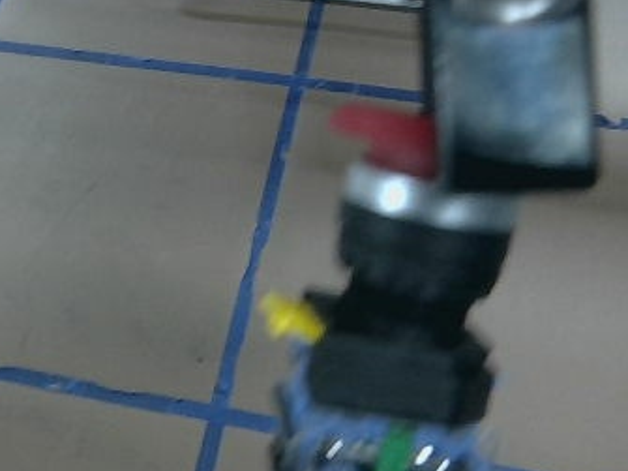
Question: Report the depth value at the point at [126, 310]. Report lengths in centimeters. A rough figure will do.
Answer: Maybe 49cm.

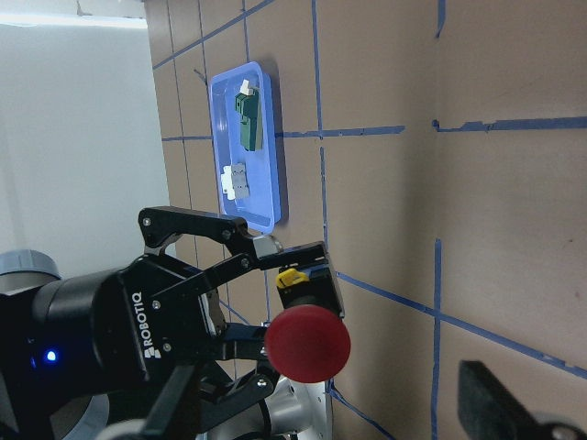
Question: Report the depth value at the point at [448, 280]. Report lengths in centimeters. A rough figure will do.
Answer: Maybe 53cm.

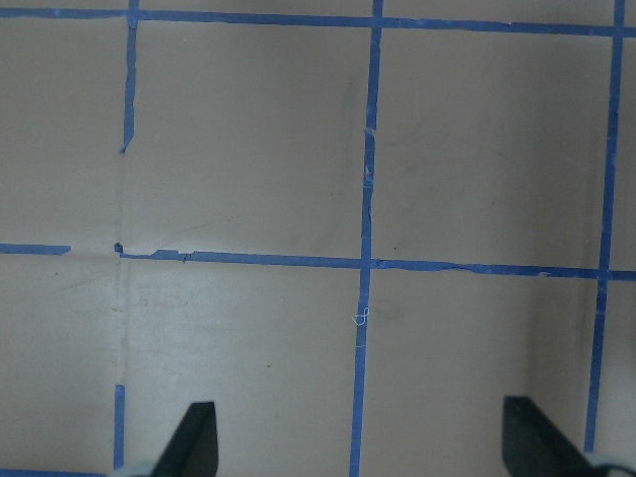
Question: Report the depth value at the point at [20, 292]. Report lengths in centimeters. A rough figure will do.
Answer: Maybe 49cm.

